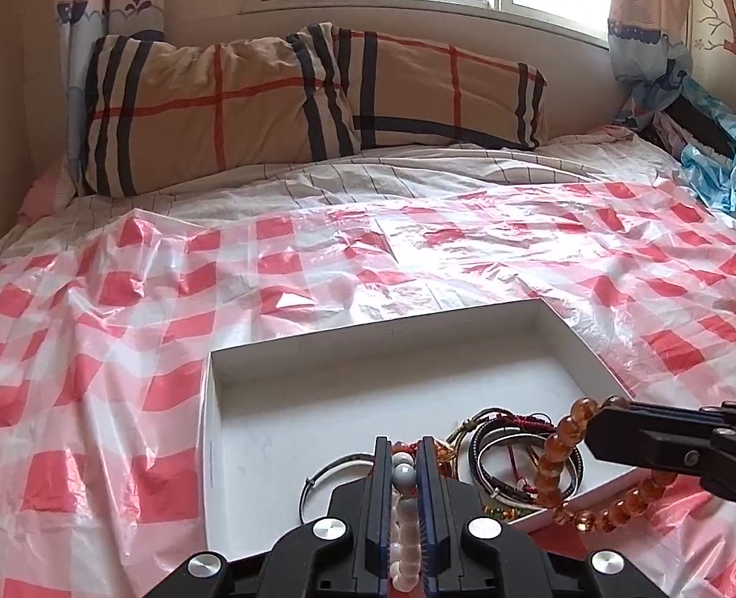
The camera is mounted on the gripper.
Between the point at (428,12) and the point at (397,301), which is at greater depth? The point at (428,12)
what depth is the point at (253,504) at 8.7 in
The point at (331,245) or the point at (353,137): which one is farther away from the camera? The point at (353,137)
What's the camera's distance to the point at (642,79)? 40.2 in
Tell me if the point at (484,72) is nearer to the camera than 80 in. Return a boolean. True
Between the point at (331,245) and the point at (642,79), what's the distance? 51.9 in
